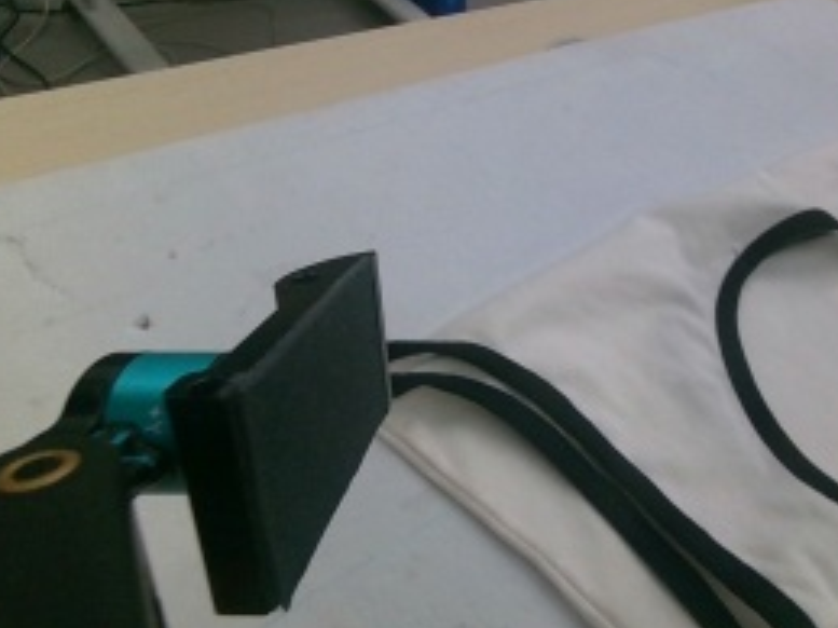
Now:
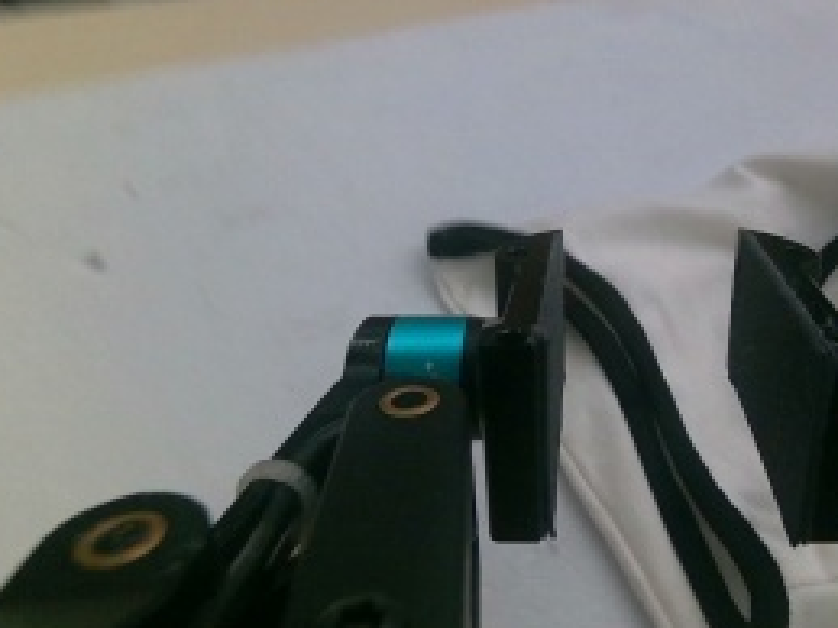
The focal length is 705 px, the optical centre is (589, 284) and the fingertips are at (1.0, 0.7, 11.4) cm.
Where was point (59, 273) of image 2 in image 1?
[115, 337]
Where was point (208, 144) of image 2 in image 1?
[239, 206]
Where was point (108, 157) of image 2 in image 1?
[149, 224]
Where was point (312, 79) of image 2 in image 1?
[330, 139]
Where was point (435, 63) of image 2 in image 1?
[443, 117]
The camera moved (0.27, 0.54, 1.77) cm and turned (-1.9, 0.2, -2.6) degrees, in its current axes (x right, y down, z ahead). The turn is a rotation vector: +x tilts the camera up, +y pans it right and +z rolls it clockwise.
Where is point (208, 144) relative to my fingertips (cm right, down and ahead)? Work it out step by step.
In image 1: (239, 206)
Lens distortion: small
Without the rotation = (239, 206) rotated by (1.9, -0.2, 2.6) degrees = (239, 166)
Shift in x = 239 - 208 = 31 px
Pixels from centre = 239 - 589 = -350 px
Depth = (focal length · move right - pixels from centre · move ahead) / shift = (705 · 0.27 - (-350) · 1.77) / 31 = (190.35 - (-619.5)) / 31 = 809.85 / 31 = 26.1 cm
Right of the camera ≈ -14.2 cm
Down from the camera ≈ -5.3 cm
Offset = (right, down, depth) - fingertips = (-14.2, -5.3, 26.1) - (1.0, 0.7, 11.4) = (-15.2, -6.0, 14.7) cm
Would closing now pinch that exact spot? no
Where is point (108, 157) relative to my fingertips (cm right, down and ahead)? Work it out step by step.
In image 1: (149, 224)
Lens distortion: small
Without the rotation = (149, 224) rotated by (1.9, -0.2, 2.6) degrees = (148, 180)
Shift in x = 148 - 108 = 40 px
Pixels from centre = 148 - 589 = -441 px
Depth = (focal length · move right - pixels from centre · move ahead) / shift = (705 · 0.27 - (-441) · 1.77) / 40 = (190.35 - (-780.57)) / 40 = 970.92 / 40 = 24.3 cm
Right of the camera ≈ -16.8 cm
Down from the camera ≈ -4.5 cm
Offset = (right, down, depth) - fingertips = (-16.8, -4.5, 24.3) - (1.0, 0.7, 11.4) = (-17.8, -5.2, 12.9) cm
Would closing now pinch that exact spot? no
